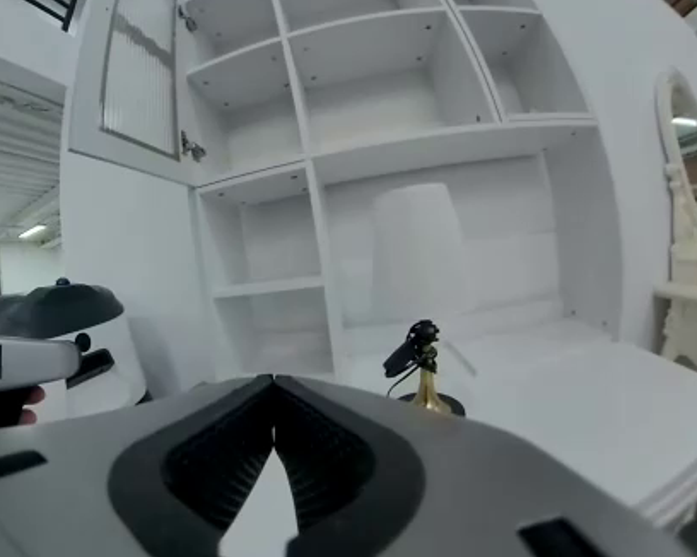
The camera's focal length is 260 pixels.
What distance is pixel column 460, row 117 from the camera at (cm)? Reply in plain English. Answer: I'd say 58.8 cm.
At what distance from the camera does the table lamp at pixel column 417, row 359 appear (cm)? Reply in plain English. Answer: The camera is 40.2 cm from the table lamp at pixel column 417, row 359.
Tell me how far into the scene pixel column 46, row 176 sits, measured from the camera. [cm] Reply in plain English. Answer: Roughly 163.1 cm.
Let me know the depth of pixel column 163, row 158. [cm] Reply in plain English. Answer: Its depth is about 37.7 cm.
